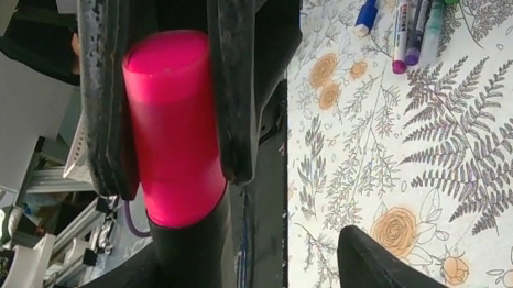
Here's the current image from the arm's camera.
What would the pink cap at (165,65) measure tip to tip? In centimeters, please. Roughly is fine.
4

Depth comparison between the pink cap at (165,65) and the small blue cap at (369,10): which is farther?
small blue cap

